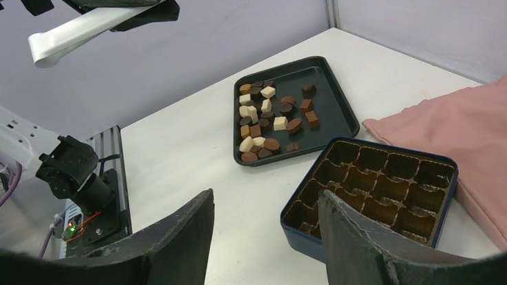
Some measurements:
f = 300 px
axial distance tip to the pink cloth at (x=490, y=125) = 235 mm
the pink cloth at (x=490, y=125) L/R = right
